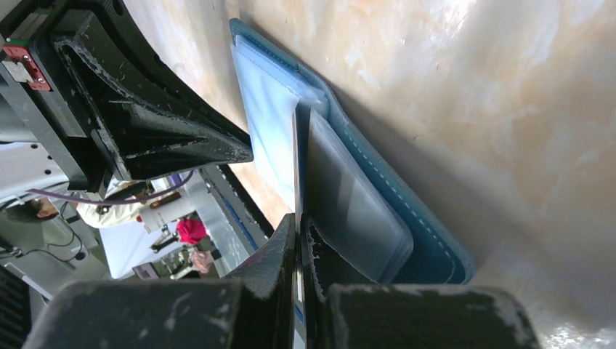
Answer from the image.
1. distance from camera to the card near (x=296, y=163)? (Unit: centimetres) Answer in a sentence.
The estimated depth of the card near (x=296, y=163) from the camera is 14.6 centimeters.
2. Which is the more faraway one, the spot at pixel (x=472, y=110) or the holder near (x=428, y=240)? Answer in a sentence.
For the spot at pixel (x=472, y=110) versus the holder near (x=428, y=240), the deeper object is the holder near (x=428, y=240).
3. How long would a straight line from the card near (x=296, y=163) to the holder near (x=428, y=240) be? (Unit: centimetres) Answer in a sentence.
The actual distance between the card near (x=296, y=163) and the holder near (x=428, y=240) is close to 6.8 centimeters.
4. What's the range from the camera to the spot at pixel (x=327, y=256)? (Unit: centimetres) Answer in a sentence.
The z-distance from the camera to the spot at pixel (x=327, y=256) is 9.4 centimeters.
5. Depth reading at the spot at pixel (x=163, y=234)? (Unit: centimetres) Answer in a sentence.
The spot at pixel (x=163, y=234) sits 302.3 centimeters from the camera.
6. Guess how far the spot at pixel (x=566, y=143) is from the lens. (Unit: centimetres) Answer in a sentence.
The camera is separated from the spot at pixel (x=566, y=143) by 6.2 centimeters.
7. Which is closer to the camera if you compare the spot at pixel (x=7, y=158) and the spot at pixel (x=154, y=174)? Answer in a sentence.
Comparing the spot at pixel (x=7, y=158) with the spot at pixel (x=154, y=174), the nearer to the camera is the spot at pixel (x=154, y=174).
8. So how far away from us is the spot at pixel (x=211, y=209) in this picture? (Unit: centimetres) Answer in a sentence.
The distance between the lens and the spot at pixel (x=211, y=209) is 62.3 centimeters.
